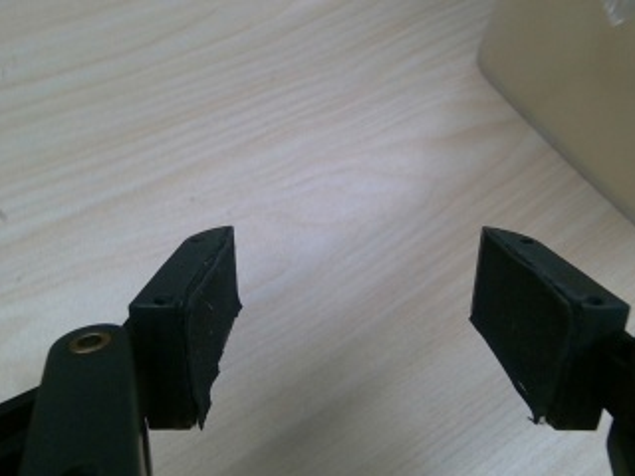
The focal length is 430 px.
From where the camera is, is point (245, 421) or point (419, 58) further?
point (419, 58)

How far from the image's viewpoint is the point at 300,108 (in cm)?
18.9

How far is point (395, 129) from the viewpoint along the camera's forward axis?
0.18 meters

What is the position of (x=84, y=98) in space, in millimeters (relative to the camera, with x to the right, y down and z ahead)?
(-102, -61, 187)

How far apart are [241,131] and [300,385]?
0.11 meters

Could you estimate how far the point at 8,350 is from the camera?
13.5cm

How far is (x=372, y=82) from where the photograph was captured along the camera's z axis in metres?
0.20

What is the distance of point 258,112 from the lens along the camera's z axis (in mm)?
187

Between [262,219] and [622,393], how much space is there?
12.1cm

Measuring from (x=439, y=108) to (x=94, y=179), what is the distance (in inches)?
5.86

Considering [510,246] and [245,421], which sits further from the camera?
[245,421]

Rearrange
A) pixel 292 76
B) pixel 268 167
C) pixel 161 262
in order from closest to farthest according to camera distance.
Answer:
pixel 161 262, pixel 268 167, pixel 292 76

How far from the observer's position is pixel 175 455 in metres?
0.12

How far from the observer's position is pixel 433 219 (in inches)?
6.49

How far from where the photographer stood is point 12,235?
15.4 cm

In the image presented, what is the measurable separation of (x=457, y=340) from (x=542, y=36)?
12.1cm

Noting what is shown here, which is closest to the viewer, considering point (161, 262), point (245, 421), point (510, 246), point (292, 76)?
point (510, 246)

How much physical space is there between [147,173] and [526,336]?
145mm

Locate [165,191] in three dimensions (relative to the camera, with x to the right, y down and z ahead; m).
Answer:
(-0.058, -0.018, 0.166)

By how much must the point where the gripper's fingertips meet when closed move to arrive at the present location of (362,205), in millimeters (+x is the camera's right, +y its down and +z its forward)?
(6, -19, 54)

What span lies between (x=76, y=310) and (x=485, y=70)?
199 millimetres

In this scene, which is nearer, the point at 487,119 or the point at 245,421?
the point at 245,421

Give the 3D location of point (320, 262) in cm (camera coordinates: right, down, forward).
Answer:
(0.1, 0.9, 15.4)

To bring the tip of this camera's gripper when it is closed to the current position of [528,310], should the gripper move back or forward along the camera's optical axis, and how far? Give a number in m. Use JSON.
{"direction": "back", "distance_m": 0.033}

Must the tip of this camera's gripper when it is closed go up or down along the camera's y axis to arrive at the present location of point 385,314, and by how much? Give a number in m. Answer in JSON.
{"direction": "down", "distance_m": 0.020}

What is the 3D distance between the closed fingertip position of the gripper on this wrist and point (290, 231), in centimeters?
5.2

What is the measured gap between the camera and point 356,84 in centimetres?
19.8
